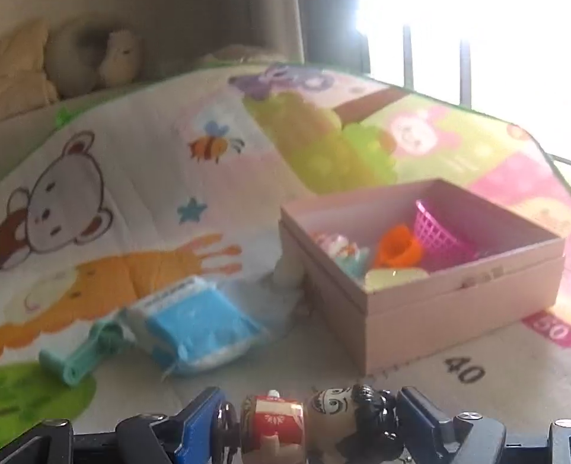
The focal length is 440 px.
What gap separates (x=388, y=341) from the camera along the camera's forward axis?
0.300 m

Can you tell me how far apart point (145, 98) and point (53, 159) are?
203mm

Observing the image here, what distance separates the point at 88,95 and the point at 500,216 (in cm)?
121.0

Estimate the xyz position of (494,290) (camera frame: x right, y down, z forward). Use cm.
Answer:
(16.4, 4.3, 31.8)

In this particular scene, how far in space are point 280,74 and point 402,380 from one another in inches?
23.30

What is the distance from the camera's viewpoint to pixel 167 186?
66.6cm

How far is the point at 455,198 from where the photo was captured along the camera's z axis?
477mm

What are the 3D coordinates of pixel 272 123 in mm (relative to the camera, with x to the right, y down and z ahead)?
(-21, -170, 675)

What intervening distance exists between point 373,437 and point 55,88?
1.377 metres

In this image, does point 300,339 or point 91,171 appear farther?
point 91,171

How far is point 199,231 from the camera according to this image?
61.5 centimetres

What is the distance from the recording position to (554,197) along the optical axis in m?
0.513

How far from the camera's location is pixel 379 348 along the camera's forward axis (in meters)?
0.299

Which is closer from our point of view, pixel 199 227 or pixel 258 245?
pixel 258 245

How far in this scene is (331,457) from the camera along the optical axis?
0.120 m

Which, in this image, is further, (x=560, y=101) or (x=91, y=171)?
(x=560, y=101)

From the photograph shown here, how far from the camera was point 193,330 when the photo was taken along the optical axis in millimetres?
313

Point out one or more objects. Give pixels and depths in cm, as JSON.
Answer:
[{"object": "teal roller", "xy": [82, 359], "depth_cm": 33.3}, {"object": "box", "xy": [462, 306], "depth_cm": 31.1}, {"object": "blue tissue packet", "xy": [201, 330], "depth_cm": 31.4}, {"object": "small wooden doll keychain", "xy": [284, 439], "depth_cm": 12.0}]
